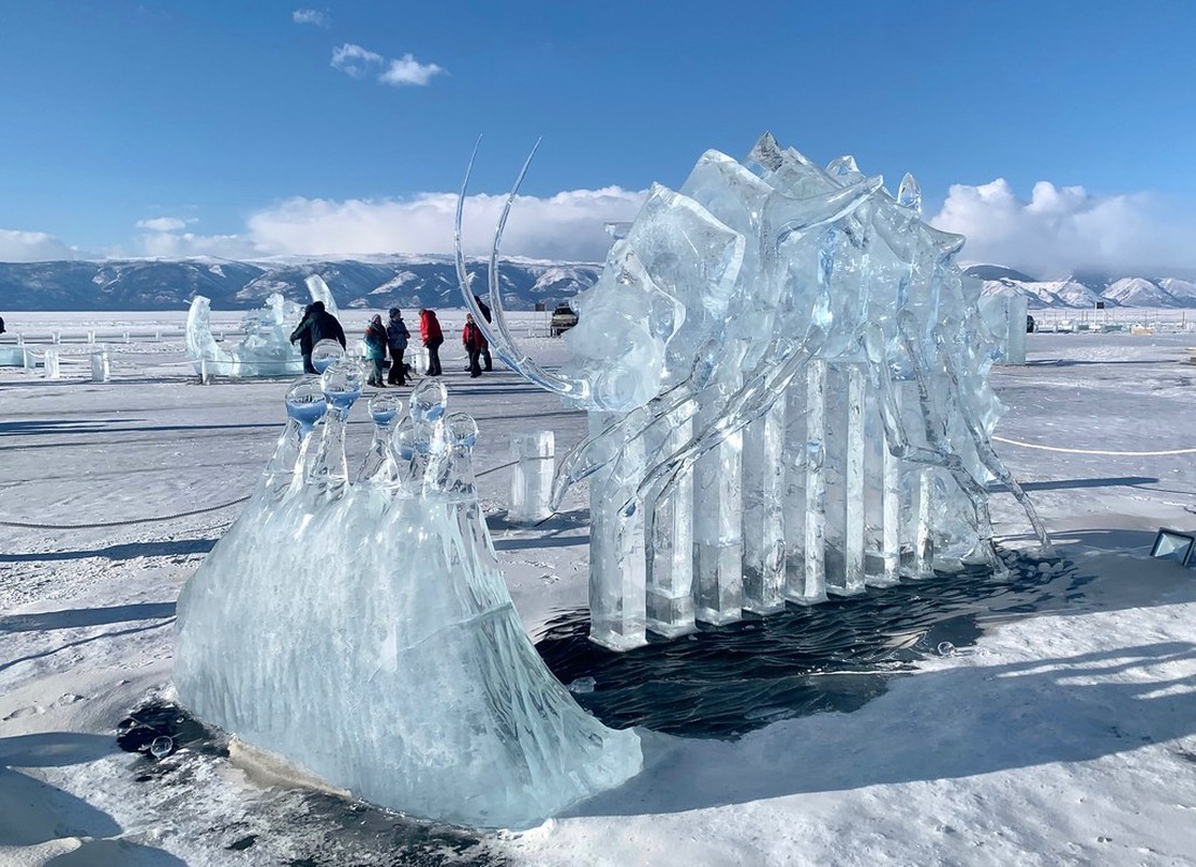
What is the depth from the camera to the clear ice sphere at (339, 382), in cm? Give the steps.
Edges: (358, 363), (329, 410)
Real size across the line of sight ≈ 19.2 cm
Size in the image = √((358 − 329)² + (410 − 363)²) = 55 px
Focal length ≈ 950 px
Distance = focal length × real size ÷ size in the image = 950 × 19.2 ÷ 55 = 331.6 cm
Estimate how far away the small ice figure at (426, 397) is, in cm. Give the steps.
Edges: (431, 377), (431, 423)
Real size across the line of sight ≈ 15.4 cm
Size in the image = 423 − 377 = 46 px
Distance = focal length × real size ÷ size in the image = 950 × 15.4 ÷ 46 = 318.0 cm
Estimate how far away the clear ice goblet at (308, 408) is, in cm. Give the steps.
Edges: (303, 375), (303, 439)
Real size across the line of sight ≈ 22.6 cm
Size in the image = 439 − 375 = 64 px
Distance = focal length × real size ÷ size in the image = 950 × 22.6 ÷ 64 = 335.5 cm
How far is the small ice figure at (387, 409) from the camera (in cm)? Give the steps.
Edges: (385, 393), (385, 429)
Real size across the line of sight ≈ 12.8 cm
Size in the image = 429 − 393 = 36 px
Distance = focal length × real size ÷ size in the image = 950 × 12.8 ÷ 36 = 337.8 cm
